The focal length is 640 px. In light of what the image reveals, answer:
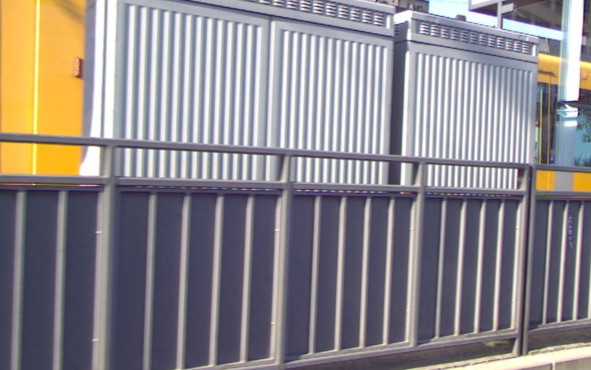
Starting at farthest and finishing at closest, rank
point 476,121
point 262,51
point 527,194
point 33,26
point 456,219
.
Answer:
point 33,26 → point 476,121 → point 527,194 → point 456,219 → point 262,51

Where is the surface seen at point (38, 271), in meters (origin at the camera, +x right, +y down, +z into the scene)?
(-0.84, 0.27, 2.09)

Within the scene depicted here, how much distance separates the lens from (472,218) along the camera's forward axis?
3.11 meters

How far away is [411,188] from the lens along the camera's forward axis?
292 cm

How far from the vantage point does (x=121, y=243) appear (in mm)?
2249

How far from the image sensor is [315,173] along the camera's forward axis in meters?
2.99

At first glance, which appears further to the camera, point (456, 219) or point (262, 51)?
point (456, 219)

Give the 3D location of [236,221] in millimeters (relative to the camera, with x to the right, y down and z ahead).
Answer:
(-229, 137, 2470)

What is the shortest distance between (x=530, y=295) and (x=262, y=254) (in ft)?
5.34

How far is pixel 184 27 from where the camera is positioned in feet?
8.55

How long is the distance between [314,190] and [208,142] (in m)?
0.58

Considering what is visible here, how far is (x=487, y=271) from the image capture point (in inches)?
126

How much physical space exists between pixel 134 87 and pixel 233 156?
0.51 metres

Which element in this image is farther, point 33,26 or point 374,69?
point 33,26

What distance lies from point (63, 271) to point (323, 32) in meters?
1.56

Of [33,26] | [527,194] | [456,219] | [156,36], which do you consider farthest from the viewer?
[33,26]

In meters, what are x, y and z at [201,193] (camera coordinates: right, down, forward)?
(-0.36, 0.03, 2.42)

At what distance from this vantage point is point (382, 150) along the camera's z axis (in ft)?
10.7

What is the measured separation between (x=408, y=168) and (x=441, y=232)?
1.36 feet

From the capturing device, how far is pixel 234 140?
2.77 metres

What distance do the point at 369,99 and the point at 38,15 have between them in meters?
4.59

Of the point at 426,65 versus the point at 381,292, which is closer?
the point at 381,292

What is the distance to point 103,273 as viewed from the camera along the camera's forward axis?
2209 mm
